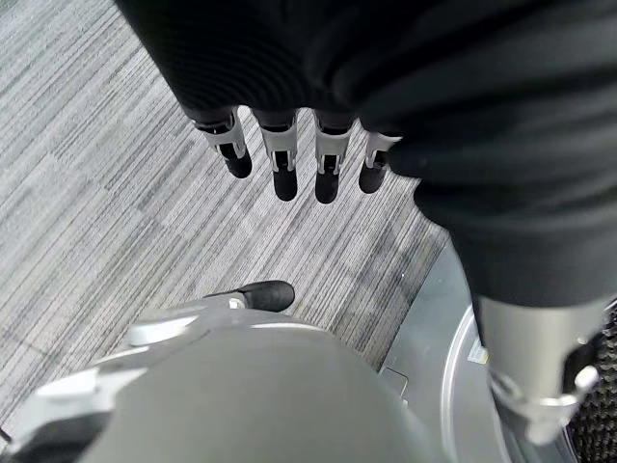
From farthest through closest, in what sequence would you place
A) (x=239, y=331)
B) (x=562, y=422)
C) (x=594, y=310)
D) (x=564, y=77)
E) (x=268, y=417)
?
(x=239, y=331), (x=268, y=417), (x=562, y=422), (x=594, y=310), (x=564, y=77)

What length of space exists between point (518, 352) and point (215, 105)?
11.1cm

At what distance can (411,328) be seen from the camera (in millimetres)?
556

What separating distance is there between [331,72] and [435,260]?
0.622 m

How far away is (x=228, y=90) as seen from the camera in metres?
0.086

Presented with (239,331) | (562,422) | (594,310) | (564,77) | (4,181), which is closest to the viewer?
(564,77)

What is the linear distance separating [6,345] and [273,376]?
589 mm

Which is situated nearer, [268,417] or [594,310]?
[594,310]

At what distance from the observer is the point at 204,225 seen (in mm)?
590

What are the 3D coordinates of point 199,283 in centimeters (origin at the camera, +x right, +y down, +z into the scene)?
(-22.1, 6.5, 57.4)

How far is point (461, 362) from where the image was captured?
42.4 cm

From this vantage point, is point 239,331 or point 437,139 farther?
point 239,331

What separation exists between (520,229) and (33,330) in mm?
693

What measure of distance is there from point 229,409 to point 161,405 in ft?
0.101

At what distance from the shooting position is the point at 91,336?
525mm

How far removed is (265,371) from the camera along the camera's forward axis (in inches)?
6.46

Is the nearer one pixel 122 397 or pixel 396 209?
pixel 122 397

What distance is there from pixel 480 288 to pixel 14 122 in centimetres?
76.1

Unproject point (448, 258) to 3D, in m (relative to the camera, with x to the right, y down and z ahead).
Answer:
(0.262, 0.018, 0.593)

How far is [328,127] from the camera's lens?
5.59 inches

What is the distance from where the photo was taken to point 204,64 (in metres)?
0.075

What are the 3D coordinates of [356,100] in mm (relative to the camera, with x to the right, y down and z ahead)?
(9, -34, 69)

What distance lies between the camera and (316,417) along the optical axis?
157 mm
